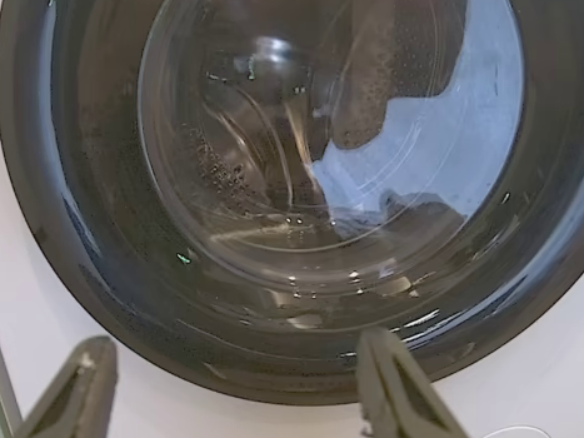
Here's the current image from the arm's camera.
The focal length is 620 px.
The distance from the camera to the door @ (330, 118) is 509 mm.
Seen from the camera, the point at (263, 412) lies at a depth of 579 mm.
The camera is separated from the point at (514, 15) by 477 mm.
